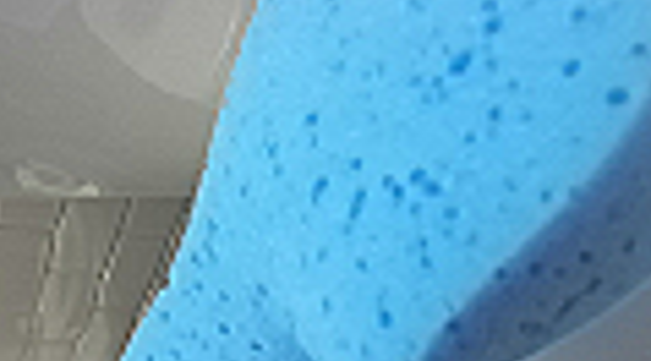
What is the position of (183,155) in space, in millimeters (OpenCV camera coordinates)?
(-133, -23, 438)

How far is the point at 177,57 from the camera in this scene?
15.05 inches

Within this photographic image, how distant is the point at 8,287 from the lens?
2.097 feet

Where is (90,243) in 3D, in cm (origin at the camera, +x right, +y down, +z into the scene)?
(-33.6, 9.0, 65.9)

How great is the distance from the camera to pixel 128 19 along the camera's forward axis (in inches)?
13.96

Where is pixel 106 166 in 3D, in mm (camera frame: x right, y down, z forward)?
(-197, -12, 419)

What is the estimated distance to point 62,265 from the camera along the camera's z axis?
66.0cm

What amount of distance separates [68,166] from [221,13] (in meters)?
0.189

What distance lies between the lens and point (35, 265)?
2.099ft

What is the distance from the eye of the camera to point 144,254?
715 millimetres

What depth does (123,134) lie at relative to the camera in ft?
1.321

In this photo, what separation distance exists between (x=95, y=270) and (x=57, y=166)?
0.344 meters

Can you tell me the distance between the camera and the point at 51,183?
0.411 meters

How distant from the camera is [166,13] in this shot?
36.4cm
